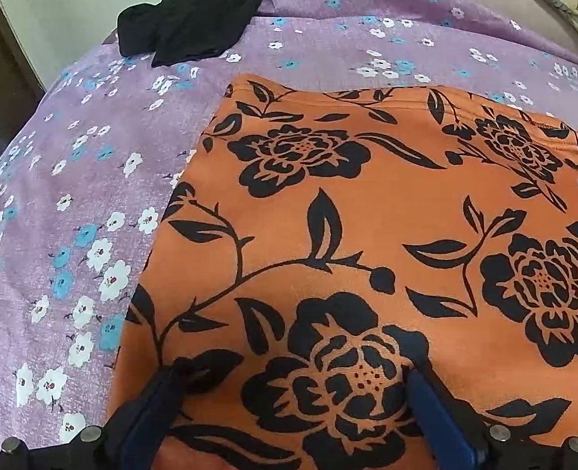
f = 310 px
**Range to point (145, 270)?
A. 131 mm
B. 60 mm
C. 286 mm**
A

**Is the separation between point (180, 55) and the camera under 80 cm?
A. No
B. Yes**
B

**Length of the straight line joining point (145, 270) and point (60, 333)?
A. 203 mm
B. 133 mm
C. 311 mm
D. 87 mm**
D

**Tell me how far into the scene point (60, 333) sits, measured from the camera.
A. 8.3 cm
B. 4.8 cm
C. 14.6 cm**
C

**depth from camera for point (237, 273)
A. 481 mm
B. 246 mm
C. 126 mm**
C

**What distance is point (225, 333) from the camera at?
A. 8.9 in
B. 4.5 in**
B

